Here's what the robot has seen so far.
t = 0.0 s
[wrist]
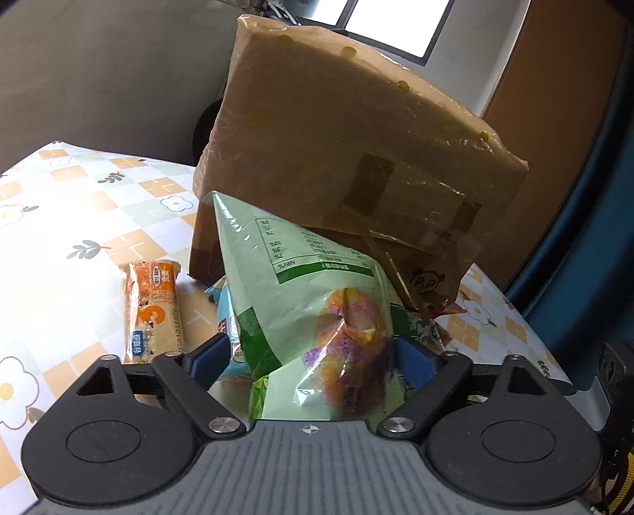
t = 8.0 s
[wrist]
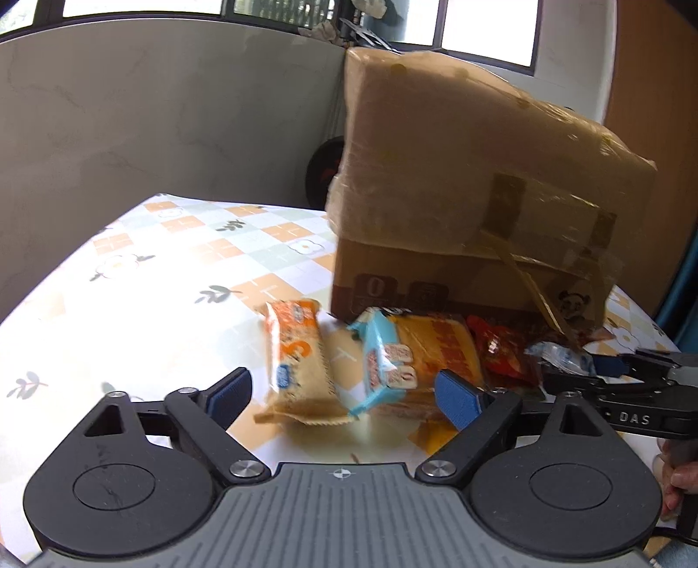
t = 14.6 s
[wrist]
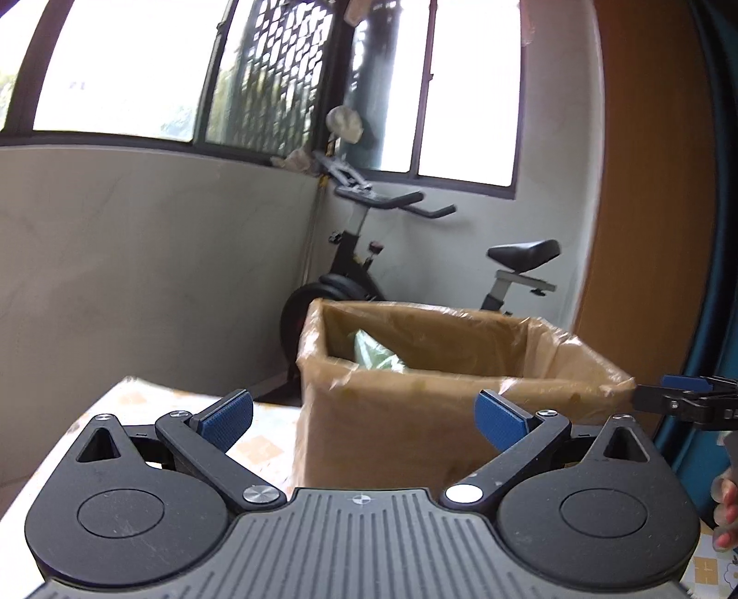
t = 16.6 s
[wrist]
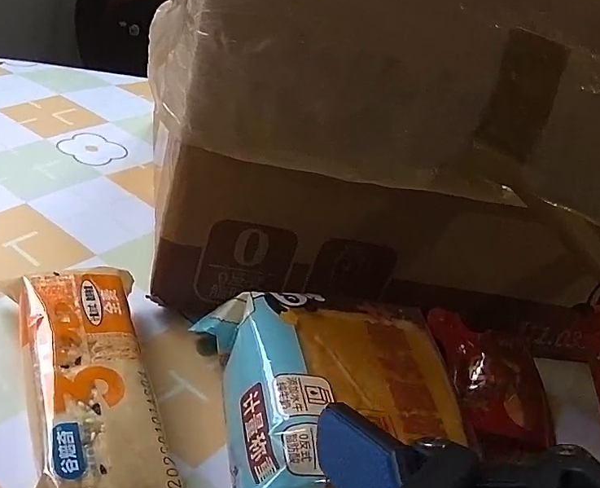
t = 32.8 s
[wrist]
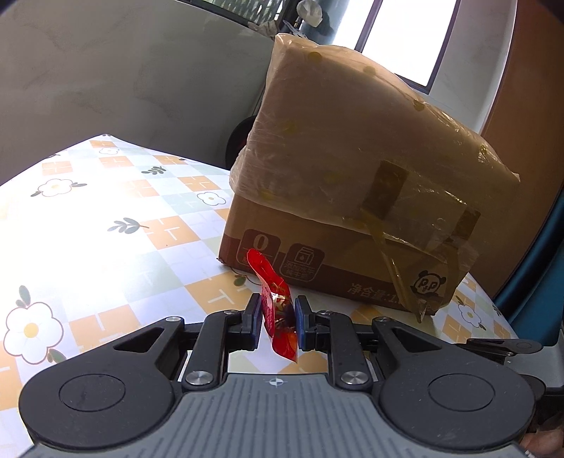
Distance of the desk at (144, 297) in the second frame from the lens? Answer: ~25.3 centimeters
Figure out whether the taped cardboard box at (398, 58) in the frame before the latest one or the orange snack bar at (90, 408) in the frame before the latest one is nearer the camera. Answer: the orange snack bar
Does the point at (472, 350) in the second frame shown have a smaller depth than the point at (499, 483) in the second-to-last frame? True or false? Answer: false
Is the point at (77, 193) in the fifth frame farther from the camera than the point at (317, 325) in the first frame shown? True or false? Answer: true
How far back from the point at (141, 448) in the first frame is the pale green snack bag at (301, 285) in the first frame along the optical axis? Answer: ~6.7 centimeters
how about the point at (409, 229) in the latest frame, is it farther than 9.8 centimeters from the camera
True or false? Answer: true
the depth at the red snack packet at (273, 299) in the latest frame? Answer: ~12.0 centimeters
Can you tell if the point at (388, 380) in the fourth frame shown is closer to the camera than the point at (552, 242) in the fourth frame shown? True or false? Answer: true
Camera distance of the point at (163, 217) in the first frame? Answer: ~28.2 centimeters
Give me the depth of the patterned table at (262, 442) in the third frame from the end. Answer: ~41.2 centimeters
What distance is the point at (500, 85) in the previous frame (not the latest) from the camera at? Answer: ~19.8 centimeters
